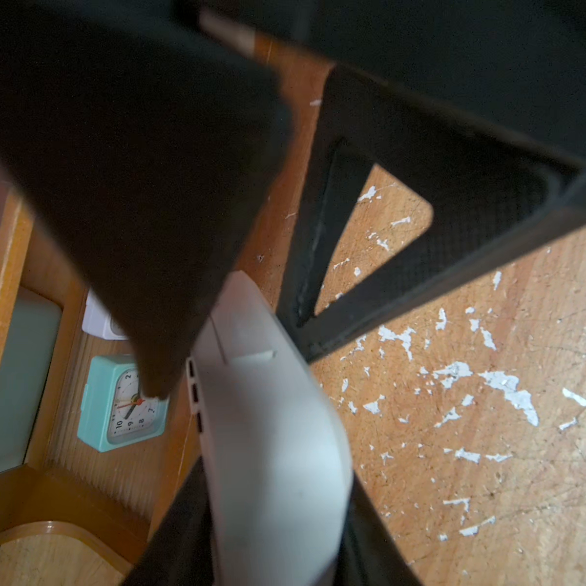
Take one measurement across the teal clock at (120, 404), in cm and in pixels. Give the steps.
Actual size ≈ 6.6 cm
Edges: (82, 399), (166, 410)
Size in the image = √((166 - 82)² + (410 - 399)²) = 85 px
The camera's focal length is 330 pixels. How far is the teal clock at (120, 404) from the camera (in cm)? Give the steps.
Depth = focal length × actual size / size in the image = 330 × 6.6 / 85 = 25.6 cm
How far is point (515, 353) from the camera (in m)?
0.208
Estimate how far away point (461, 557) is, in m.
0.207
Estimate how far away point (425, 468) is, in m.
0.221
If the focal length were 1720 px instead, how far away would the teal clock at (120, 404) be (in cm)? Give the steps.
Depth = focal length × actual size / size in the image = 1720 × 6.6 / 85 = 133.6 cm
